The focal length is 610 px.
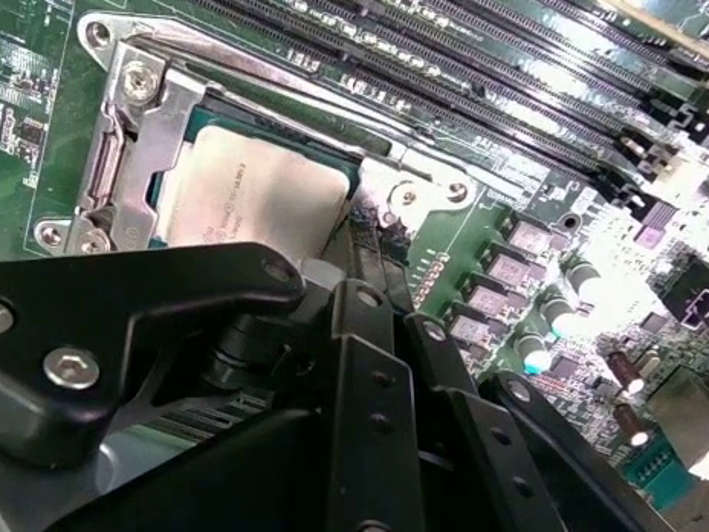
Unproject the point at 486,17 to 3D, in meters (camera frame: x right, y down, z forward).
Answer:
(0.029, -0.055, 0.138)

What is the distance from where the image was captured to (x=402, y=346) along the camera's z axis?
0.119 metres

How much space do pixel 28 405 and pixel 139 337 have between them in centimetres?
2.3

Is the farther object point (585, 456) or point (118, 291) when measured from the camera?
point (585, 456)

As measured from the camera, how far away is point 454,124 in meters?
0.150

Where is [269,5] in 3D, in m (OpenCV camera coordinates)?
(-0.019, -0.057, 0.135)

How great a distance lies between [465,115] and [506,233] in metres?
0.033

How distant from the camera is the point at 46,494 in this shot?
0.065 m

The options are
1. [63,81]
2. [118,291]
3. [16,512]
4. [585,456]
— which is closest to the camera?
[16,512]

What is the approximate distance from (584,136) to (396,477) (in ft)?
0.357

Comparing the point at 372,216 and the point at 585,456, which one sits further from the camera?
the point at 372,216

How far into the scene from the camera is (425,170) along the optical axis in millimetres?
155

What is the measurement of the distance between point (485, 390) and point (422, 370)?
0.059ft

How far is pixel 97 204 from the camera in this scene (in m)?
0.152

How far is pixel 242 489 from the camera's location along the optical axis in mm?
69

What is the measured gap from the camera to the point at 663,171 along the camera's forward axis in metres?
0.143

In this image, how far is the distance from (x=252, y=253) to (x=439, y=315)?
0.079 meters

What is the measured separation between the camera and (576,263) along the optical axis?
0.558 ft

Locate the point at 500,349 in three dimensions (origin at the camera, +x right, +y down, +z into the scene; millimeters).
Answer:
(43, 25, 183)

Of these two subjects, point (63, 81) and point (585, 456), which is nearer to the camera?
point (585, 456)

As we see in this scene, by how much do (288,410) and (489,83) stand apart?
0.095 meters

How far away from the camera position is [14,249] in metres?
0.163

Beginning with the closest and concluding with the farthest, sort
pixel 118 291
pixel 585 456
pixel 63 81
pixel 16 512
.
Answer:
pixel 16 512 → pixel 118 291 → pixel 585 456 → pixel 63 81
